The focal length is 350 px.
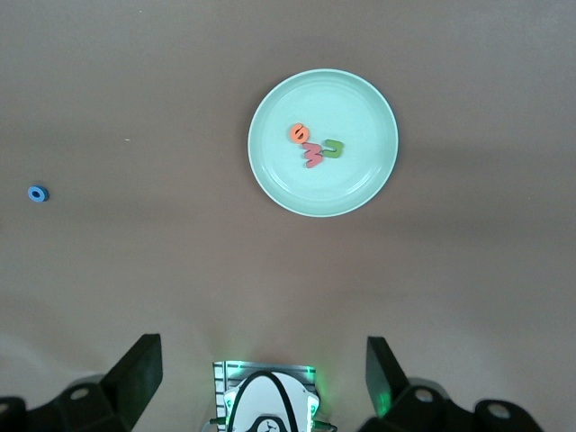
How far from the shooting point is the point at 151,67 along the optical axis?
447mm

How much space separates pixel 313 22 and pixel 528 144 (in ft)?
1.096

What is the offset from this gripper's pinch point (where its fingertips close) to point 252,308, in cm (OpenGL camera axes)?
(-5.5, -9.8, -44.3)

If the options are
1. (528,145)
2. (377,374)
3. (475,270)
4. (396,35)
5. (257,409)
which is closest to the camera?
(377,374)

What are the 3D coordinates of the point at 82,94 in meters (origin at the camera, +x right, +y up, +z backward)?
(-0.279, 0.166, -0.463)

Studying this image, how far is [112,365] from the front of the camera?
67.5cm

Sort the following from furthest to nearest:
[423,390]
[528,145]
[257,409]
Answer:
[257,409] → [528,145] → [423,390]

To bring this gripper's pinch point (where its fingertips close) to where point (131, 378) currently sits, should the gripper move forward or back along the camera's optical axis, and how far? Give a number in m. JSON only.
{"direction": "back", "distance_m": 0.043}

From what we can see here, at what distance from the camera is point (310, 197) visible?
1.663ft

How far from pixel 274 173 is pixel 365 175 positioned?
0.424 feet

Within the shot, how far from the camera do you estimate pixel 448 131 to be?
0.471 meters

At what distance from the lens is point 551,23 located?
16.33 inches

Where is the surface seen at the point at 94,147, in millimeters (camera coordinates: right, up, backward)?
(-280, 101, -494)

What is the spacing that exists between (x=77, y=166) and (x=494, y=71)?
585 mm

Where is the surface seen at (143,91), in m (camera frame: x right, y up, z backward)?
(-0.195, 0.168, -0.460)

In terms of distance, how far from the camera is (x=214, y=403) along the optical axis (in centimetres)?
71.3

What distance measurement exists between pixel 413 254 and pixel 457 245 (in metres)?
0.069

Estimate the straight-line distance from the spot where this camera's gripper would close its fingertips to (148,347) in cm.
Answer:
5.3

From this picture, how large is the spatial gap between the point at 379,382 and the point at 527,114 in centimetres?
47.9

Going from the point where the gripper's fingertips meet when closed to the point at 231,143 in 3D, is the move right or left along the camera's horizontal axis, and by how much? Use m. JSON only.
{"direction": "left", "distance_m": 0.071}

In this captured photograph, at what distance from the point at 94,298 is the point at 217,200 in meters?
0.300

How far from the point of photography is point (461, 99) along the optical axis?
0.453 meters

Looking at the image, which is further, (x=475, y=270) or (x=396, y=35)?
(x=475, y=270)

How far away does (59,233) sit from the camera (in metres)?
0.555

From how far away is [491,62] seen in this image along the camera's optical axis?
17.08 inches

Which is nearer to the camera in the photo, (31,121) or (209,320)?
(31,121)
